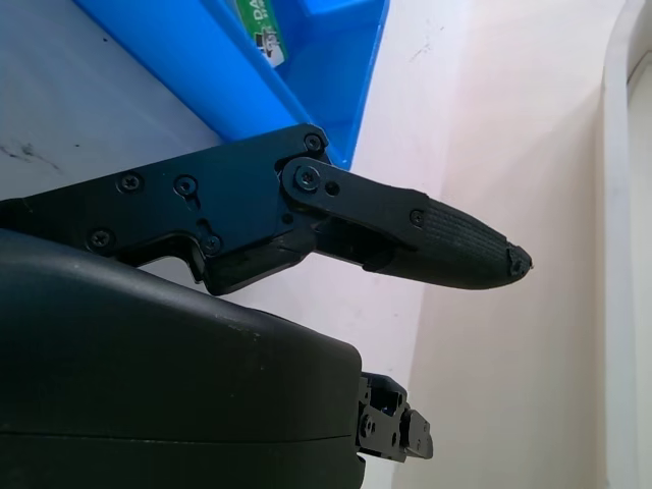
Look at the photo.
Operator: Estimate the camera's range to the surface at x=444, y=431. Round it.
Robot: 0.54 m
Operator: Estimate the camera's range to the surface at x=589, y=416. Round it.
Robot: 0.50 m
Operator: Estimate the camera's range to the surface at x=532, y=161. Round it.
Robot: 0.66 m
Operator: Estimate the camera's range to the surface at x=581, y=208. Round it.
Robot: 0.61 m
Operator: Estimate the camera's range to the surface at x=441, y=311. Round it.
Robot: 0.60 m
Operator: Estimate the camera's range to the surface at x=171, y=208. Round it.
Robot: 0.08 m
